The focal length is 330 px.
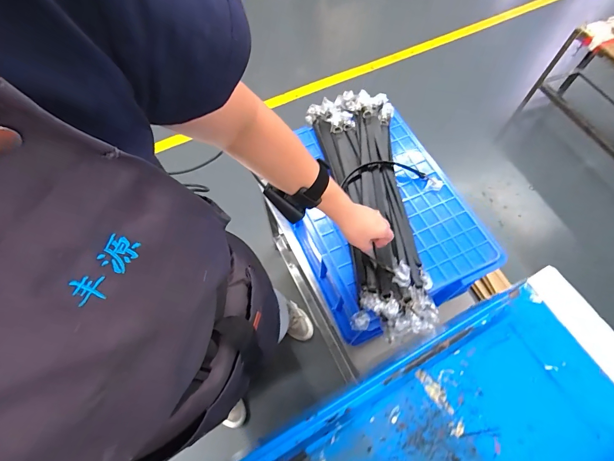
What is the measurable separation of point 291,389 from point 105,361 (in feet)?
3.795

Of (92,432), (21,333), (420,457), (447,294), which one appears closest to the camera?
(21,333)

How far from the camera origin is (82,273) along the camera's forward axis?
153 millimetres

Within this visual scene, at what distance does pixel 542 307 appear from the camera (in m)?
0.456

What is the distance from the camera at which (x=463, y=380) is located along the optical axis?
40.9 centimetres

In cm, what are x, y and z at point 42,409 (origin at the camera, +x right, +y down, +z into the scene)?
(-13.2, 8.9, 16.3)

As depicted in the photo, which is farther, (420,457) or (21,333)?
(420,457)

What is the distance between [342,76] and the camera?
194.6 centimetres

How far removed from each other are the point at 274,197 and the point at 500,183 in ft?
5.071

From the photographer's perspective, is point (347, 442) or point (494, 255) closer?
point (347, 442)

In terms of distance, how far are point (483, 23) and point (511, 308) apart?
8.226ft

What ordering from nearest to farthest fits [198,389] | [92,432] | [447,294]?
[92,432] → [198,389] → [447,294]

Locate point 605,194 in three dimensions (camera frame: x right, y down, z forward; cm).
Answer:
(156.9, -18.9, 171.1)

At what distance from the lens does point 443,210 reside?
0.730 metres

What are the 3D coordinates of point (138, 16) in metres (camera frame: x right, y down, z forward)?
(-0.078, -0.100, 0.151)

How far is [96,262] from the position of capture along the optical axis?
155 mm

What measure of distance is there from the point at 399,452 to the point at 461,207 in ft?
1.722

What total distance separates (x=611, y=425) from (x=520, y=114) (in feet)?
6.655

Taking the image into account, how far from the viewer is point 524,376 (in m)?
0.414

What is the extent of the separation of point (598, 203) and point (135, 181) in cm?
226.9

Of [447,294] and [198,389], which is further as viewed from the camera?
[447,294]

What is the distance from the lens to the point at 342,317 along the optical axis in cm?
78.7

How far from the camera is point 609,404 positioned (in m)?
0.399
